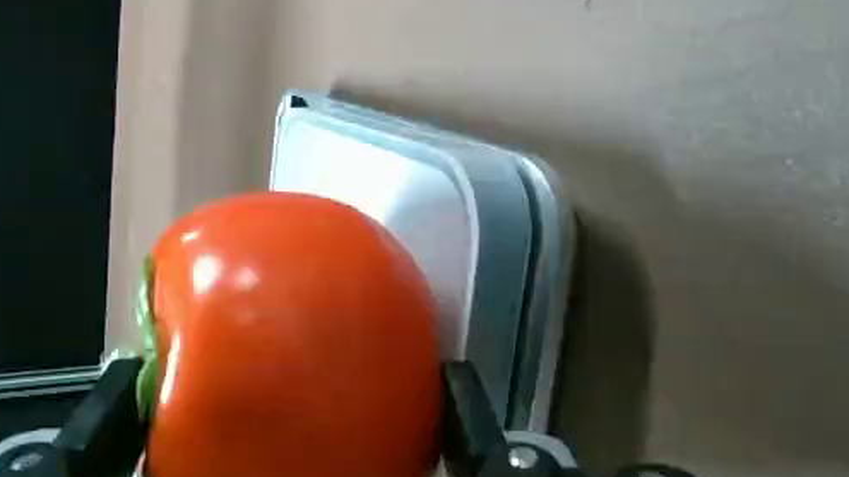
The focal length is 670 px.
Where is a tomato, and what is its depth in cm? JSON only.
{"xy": [298, 404], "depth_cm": 11.5}
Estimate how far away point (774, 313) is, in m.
0.119
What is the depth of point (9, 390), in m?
1.232
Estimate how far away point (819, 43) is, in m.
0.114
